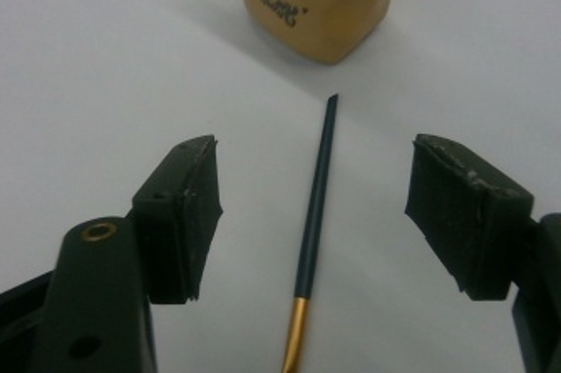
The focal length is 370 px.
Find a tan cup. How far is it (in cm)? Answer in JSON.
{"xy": [320, 9], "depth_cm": 17.4}
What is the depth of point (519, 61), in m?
0.21
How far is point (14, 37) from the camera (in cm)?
22.7
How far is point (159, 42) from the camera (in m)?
0.22
